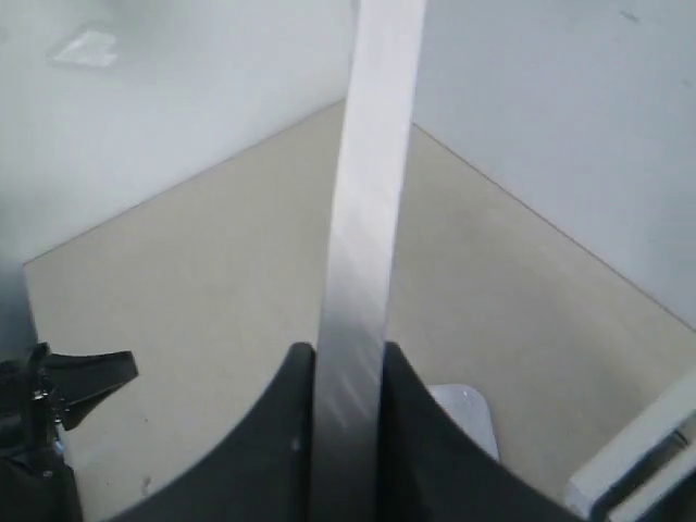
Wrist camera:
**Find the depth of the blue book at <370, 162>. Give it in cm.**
9.2 cm

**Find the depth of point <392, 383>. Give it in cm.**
9.6 cm

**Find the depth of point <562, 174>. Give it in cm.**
69.0 cm

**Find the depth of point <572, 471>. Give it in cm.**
55.2 cm

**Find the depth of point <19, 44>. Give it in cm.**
71.0 cm

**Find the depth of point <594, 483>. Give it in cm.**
35.2 cm

